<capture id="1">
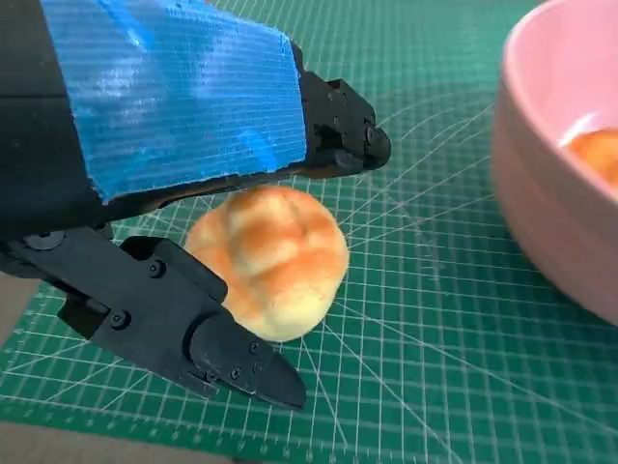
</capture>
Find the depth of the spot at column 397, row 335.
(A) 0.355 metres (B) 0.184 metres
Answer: B
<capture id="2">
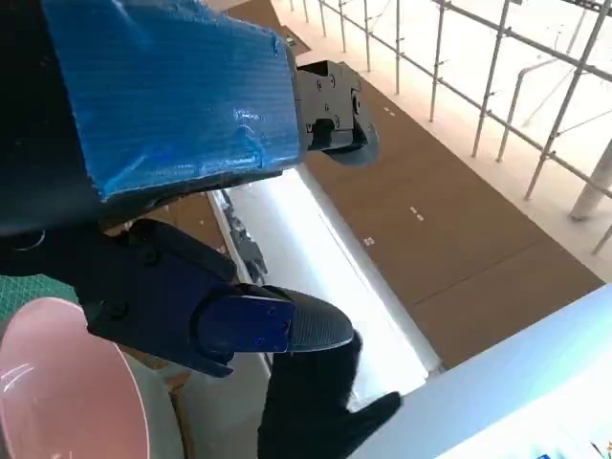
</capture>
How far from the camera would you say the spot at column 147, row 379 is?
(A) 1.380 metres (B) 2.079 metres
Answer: A
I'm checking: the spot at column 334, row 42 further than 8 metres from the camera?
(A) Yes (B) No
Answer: B
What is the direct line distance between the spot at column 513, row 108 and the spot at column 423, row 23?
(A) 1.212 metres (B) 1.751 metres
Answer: A
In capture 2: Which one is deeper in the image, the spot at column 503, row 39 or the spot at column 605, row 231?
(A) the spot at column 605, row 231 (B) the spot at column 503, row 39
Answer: B
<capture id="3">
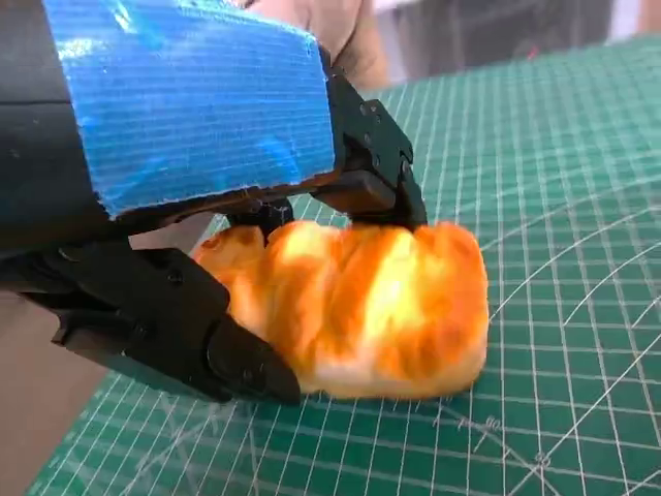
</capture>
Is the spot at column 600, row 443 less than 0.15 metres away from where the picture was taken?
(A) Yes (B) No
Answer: A
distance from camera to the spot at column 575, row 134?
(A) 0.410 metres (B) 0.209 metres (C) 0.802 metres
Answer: B
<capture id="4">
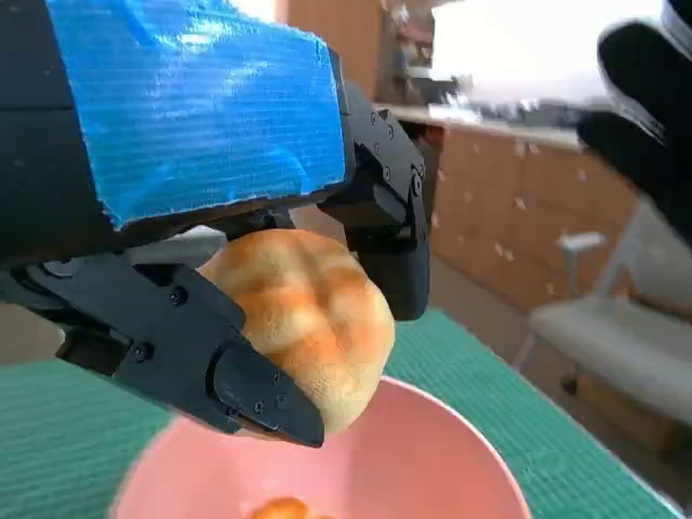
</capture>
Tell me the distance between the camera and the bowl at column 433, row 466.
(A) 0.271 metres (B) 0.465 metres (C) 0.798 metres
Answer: A
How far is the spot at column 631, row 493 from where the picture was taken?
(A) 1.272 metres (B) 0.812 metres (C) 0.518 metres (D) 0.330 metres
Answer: D
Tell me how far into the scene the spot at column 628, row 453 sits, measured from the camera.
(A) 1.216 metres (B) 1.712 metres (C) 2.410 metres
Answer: A
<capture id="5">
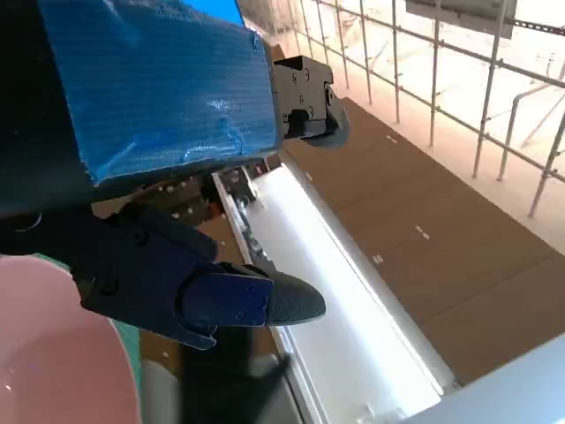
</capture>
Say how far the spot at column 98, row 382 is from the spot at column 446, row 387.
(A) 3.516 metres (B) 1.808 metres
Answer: B
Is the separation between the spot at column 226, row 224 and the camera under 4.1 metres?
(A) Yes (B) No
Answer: A
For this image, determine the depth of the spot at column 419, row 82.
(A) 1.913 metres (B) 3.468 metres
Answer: B
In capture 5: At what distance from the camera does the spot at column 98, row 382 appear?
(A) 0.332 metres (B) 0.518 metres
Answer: A
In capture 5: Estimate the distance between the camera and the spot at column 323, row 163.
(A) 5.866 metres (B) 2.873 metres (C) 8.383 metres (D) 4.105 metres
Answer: B
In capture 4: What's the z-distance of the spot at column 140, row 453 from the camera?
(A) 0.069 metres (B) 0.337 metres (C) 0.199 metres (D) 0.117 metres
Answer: B
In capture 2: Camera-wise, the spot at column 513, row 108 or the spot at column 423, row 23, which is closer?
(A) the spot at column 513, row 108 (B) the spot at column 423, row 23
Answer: A
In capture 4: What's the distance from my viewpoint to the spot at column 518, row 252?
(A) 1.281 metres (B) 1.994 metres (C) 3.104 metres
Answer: B
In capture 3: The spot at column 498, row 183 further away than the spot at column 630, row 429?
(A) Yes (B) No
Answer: A
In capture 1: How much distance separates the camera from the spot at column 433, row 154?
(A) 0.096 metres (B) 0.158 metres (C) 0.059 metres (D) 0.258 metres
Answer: D
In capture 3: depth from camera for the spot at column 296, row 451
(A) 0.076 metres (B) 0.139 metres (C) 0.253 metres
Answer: B
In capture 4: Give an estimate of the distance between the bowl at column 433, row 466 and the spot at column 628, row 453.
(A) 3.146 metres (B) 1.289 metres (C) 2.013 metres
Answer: B
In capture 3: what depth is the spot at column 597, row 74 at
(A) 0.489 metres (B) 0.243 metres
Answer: B
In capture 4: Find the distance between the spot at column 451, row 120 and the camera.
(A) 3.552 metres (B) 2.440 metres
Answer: B
